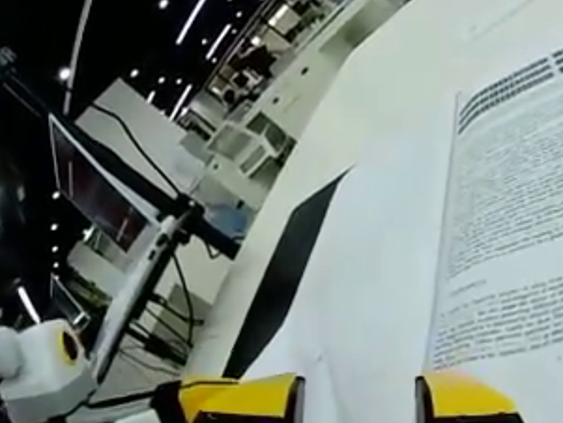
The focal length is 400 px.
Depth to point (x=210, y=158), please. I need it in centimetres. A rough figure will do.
approx. 377 centimetres
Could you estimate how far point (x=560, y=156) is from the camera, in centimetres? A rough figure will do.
approx. 17 centimetres
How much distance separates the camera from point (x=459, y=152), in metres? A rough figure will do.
approx. 0.26 metres
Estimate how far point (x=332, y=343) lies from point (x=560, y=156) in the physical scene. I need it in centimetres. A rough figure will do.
approx. 19 centimetres
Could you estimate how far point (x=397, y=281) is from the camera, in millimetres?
approx. 238 millimetres
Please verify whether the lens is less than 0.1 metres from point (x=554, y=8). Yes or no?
no
